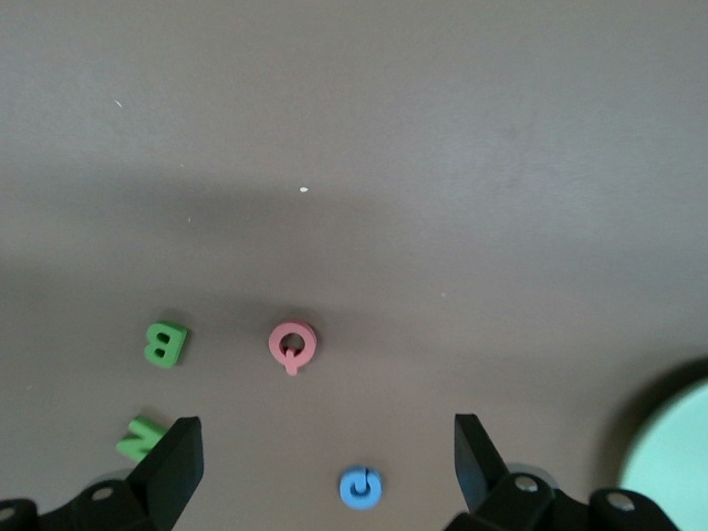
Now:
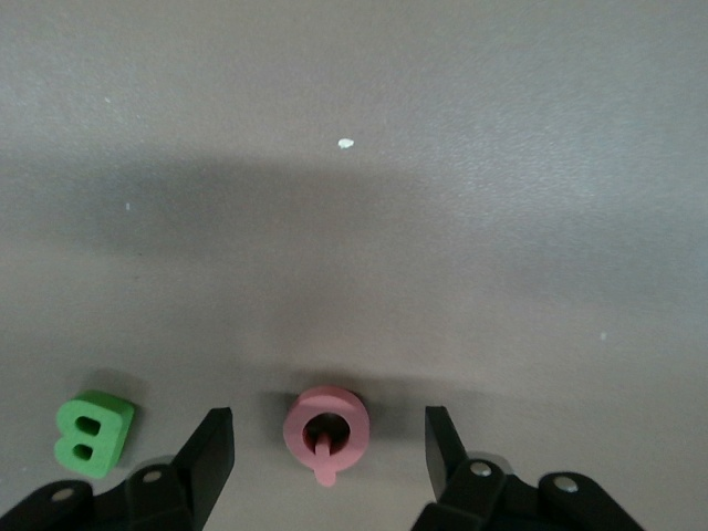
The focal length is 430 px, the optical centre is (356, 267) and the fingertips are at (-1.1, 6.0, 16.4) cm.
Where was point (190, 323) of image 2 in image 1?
[220, 283]
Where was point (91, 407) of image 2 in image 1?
[165, 327]
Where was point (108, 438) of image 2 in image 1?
[174, 345]
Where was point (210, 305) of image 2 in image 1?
[231, 274]
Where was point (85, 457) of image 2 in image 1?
[160, 356]
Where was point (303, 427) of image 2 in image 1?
[279, 340]
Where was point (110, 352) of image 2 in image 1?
[175, 298]
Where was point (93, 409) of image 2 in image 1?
[166, 329]
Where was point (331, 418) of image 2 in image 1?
[295, 336]
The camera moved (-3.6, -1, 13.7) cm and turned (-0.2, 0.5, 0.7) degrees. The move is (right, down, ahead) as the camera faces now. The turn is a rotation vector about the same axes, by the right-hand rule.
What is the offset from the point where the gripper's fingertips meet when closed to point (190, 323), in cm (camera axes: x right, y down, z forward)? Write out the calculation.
Same point in image 1: (220, 283)
Lens distortion: small
Without the rotation = (220, 283) rotated by (0.2, -0.5, -0.7) degrees = (216, 283)
Disparity in y = 283 - 323 = -40 px
Pixels from centre = 283 - 267 = 16 px
Depth = (focal length × move down - pixels from centre × move ahead) / disparity = (430 × (-1) - 16 × 13.7) / (-40) = (-430 - 219.2) / (-40) = -649.2 / (-40) = 16.2 cm
Right of the camera = (x - centre x) × depth / focal length = (190 - 356) × 16.2 / 430 = -6.3 cm
Down from the camera = (y - centre y) × depth / focal length = (323 - 267) × 16.2 / 430 = 2.1 cm
From the fingertips = (right, down, depth) - fingertips = (-6.3, 2.1, 16.2) - (-1.1, 6.0, 16.4) = (-5.2, -3.9, -0.2) cm
Between the fingers? no
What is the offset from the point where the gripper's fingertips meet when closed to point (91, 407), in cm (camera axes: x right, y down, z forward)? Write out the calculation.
Same point in image 1: (165, 327)
Lens distortion: small
Without the rotation = (165, 327) rotated by (0.2, -0.5, -0.7) degrees = (161, 328)
Disparity in y = 328 - 407 = -79 px
Pixels from centre = 328 - 267 = 61 px
Depth = (focal length × move down - pixels from centre × move ahead) / disparity = (430 × (-1) - 61 × 13.7) / (-79) = (-430 - 835.7) / (-79) = -1265.7 / (-79) = 16.0 cm
Right of the camera ≈ -10.0 cm
Down from the camera ≈ 5.3 cm
From the fingertips = (right, down, depth) - fingertips = (-10.0, 5.3, 16.0) - (-1.1, 6.0, 16.4) = (-8.9, -0.7, -0.4) cm
Between the fingers? no
